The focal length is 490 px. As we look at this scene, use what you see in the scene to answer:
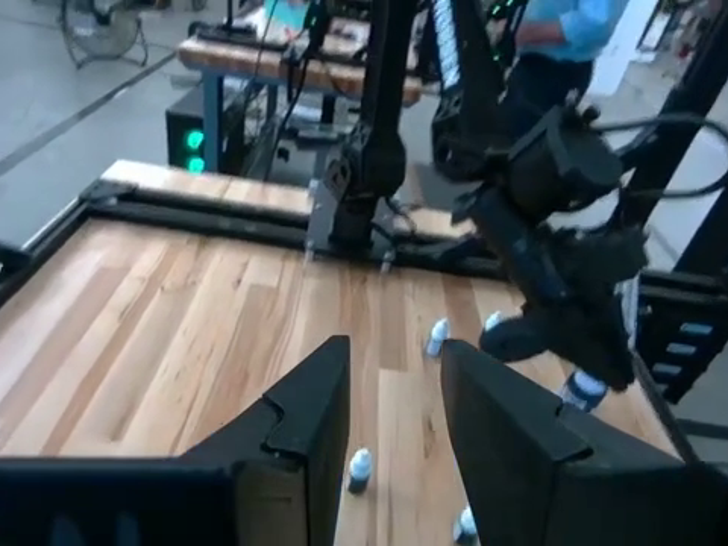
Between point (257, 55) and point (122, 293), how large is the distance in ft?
4.204

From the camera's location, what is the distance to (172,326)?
1.777 ft

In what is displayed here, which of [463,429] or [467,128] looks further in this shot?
[467,128]

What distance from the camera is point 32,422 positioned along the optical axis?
1.374ft

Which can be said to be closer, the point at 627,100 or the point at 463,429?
the point at 463,429

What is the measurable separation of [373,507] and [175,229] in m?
0.476

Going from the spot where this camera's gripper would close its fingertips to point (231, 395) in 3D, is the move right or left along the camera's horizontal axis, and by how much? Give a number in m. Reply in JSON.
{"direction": "left", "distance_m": 0.139}

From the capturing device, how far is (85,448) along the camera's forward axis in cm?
40.8

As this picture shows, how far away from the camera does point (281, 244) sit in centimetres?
70.4

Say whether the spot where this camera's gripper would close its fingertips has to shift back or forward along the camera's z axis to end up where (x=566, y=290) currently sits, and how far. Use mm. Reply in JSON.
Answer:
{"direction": "forward", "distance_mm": 298}

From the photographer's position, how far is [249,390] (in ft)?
1.601

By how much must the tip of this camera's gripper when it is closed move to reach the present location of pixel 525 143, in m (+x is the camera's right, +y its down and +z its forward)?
(0.126, -0.129, 0.302)

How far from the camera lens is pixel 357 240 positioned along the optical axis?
2.295 ft

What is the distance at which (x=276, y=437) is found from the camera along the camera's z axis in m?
0.063

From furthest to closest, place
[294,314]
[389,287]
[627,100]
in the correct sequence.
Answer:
1. [627,100]
2. [389,287]
3. [294,314]

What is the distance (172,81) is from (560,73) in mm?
3253

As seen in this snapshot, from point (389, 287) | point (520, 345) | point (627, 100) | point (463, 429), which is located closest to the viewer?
point (463, 429)

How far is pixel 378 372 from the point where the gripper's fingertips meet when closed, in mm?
437

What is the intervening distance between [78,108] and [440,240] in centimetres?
333.7

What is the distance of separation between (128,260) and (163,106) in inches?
128.59

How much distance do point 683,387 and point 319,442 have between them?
3.063 feet

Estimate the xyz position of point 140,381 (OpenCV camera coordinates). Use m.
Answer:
(-0.218, 0.106, 0.474)

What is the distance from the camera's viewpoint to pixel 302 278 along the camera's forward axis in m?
0.654

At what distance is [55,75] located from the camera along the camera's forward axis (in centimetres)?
363.0

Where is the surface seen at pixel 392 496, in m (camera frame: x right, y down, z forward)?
(0.024, 0.193, 0.420)

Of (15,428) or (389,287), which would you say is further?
(389,287)

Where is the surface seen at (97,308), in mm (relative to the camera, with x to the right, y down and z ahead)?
(-298, 40, 544)
